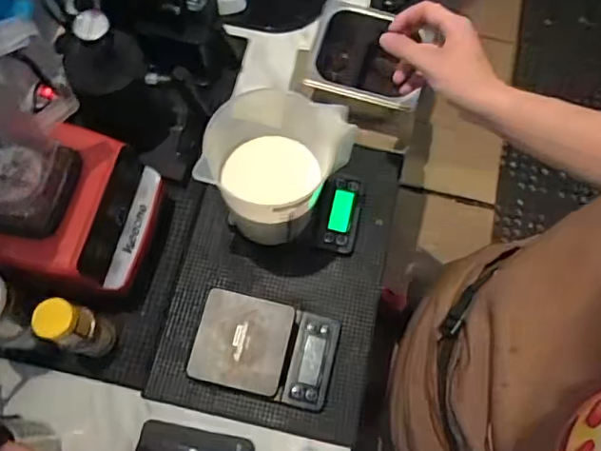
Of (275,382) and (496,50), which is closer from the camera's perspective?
(275,382)

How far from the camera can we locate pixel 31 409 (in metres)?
0.72

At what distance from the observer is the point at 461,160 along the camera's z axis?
156.4 cm

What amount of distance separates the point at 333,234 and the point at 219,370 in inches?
9.97

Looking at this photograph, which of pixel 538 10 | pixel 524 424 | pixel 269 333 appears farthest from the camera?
pixel 538 10

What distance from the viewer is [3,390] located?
0.73 meters

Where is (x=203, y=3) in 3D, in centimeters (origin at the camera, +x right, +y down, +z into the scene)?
(-13.4, -30.6, 74.7)

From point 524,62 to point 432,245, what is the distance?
0.73 m

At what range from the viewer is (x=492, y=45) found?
6.144 feet

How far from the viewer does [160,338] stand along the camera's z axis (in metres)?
0.77

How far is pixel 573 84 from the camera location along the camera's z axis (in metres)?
1.82

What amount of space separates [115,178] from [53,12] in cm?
27.6

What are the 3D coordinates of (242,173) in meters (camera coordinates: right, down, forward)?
(-0.071, -0.064, 0.665)

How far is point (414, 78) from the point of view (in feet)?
2.03

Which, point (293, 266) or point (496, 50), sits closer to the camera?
point (293, 266)

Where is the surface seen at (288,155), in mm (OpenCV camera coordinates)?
(-15, -89, 686)

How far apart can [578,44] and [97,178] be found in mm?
1697

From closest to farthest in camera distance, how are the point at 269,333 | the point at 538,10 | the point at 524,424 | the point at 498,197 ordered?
1. the point at 524,424
2. the point at 269,333
3. the point at 498,197
4. the point at 538,10

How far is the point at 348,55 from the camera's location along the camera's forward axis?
891mm

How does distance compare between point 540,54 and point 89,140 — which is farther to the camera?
point 540,54

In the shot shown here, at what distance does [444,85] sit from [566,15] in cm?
150.5

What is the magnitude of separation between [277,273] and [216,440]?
242mm

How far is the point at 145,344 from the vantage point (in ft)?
2.52
